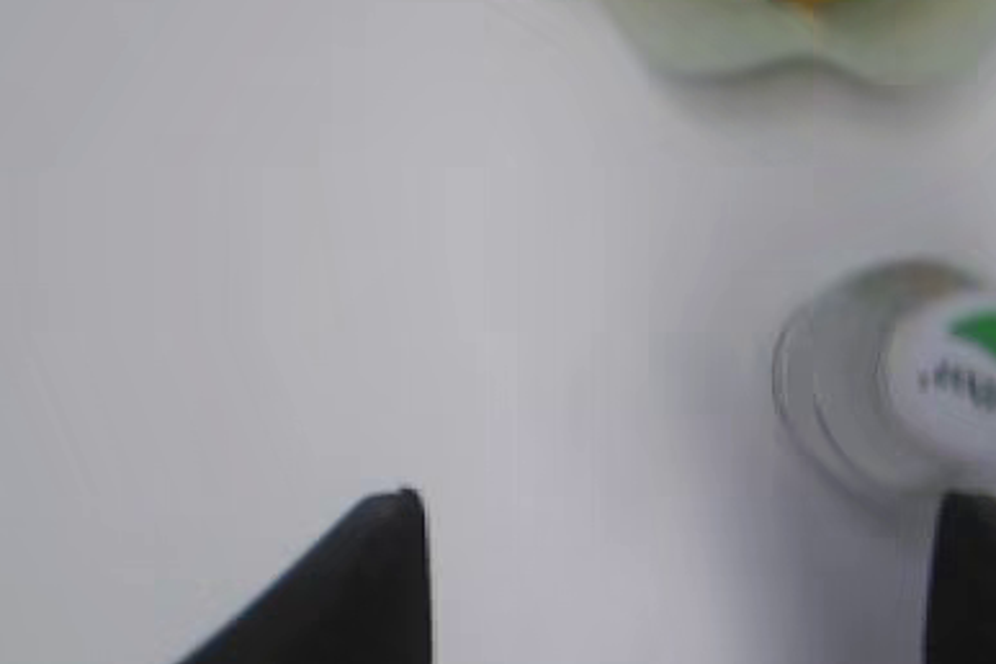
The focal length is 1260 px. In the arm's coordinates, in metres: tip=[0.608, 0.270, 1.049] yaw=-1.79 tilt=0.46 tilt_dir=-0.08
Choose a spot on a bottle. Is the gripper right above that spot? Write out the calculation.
Bottle: pixel (925, 382)
Where the gripper would land: (722, 440)
Error right in the picture ≈ 0.038 m
Error up in the picture ≈ 0.021 m
Picture right, in the arm's axes = (cos(yaw), sin(yaw)) = (cos(-1.79), sin(-1.79)) = (-0.217, -0.976)
Picture up, in the arm's axes = (-sin(yaw), cos(yaw)) = (0.976, -0.217)
Move = error right × picture right + error up × picture up = 0.038 × (-0.217, -0.976) + 0.021 × (0.976, -0.217) = (0.012, -0.042) m
New position = tip + move = (0.608, 0.270) + (0.012, -0.042) = (0.620, 0.228) m
Length of the move = √(0.012² + (-0.042)²) = 0.044 m
Lined up (within 0.02 m)? 0.044 ≥ 0.02, so no
